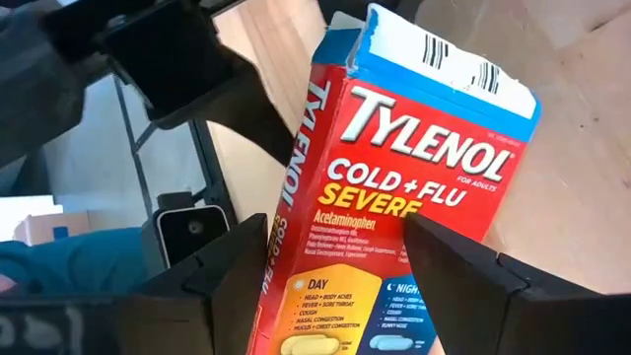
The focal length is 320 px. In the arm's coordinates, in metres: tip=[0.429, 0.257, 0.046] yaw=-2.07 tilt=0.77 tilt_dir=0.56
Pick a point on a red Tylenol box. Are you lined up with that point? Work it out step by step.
Red Tylenol box: pixel (394, 198)
Where the gripper would land if it went straight down: (344, 232)
Offset right in the image ≈ 0.019 m
Offset up in the image ≈ 0.013 m
Image right, in the arm's axes = (cos(yaw), sin(yaw)) = (cos(-2.07), sin(-2.07)) = (-0.479, -0.878)
Image up, in the arm's axes = (-sin(yaw), cos(yaw)) = (0.878, -0.479)
Move = offset right * image right + offset up * image up = 0.019 * (-0.479, -0.878) + 0.013 * (0.878, -0.479) = (0.002, -0.023) m
Goal = tip + move = (0.429, 0.257) + (0.002, -0.023) = (0.431, 0.234) m
Length of the move = sqrt(0.002^2 + (-0.023)^2) = 0.023 m
Lined up (within 0.02 m)? 0.023 >= 0.02, so no
